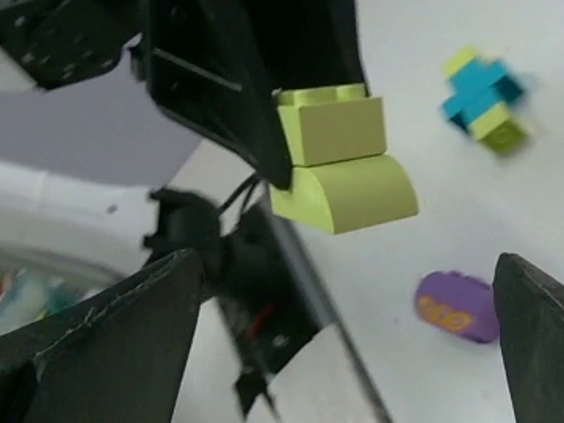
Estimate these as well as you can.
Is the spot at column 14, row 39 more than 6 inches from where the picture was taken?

yes

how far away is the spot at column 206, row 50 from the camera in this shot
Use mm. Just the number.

234

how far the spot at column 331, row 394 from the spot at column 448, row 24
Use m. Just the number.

0.363

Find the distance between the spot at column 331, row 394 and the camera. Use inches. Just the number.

20.8

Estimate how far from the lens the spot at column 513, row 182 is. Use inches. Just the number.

18.0

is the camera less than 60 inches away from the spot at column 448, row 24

yes

